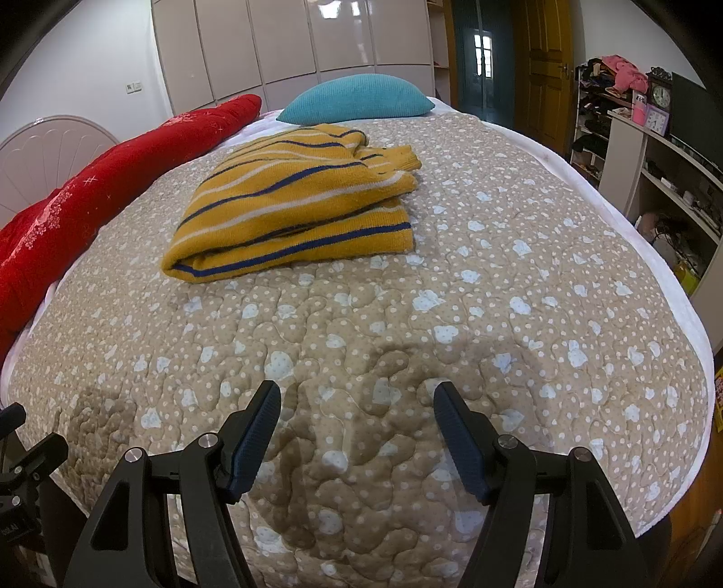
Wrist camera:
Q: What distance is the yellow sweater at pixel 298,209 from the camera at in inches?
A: ~7.3 inches
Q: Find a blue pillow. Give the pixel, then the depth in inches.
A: 358,99, 23.4 inches
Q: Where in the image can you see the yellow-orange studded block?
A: not in view
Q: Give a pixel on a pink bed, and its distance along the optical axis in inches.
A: pink bed not found
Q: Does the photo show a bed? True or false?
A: true
